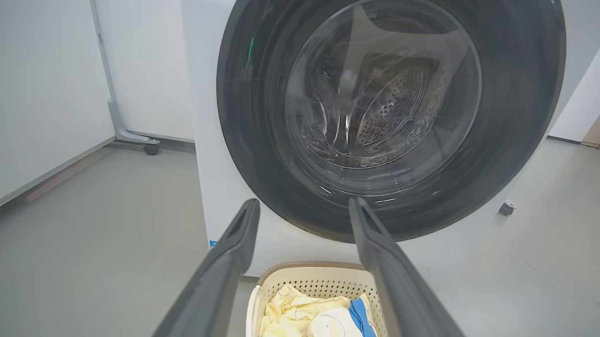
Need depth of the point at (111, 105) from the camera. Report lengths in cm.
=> approx. 92.9 cm
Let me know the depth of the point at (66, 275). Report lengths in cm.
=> approx. 49.0 cm
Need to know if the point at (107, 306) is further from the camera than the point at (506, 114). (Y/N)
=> Y
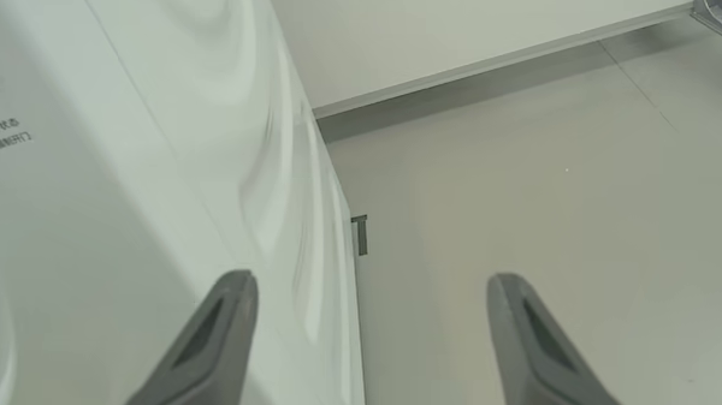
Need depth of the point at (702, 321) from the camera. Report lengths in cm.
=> approx. 52.8 cm
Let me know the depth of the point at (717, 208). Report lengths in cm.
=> approx. 62.6 cm
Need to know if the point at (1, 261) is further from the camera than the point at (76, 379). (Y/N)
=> N
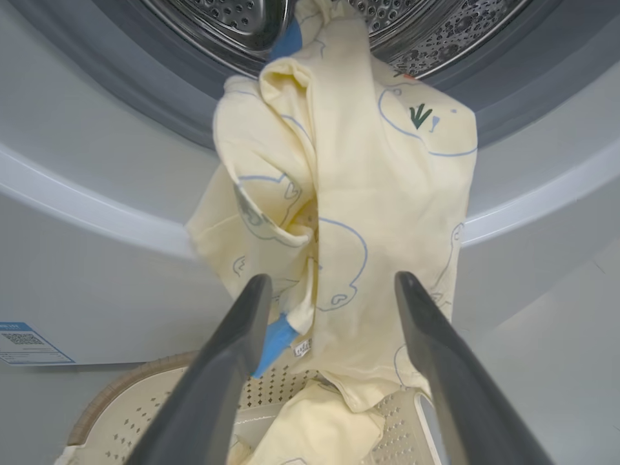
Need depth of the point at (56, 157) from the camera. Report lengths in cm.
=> approx. 15.3 cm
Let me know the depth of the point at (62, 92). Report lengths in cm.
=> approx. 13.0 cm
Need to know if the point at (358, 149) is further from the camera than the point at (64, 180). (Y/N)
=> N
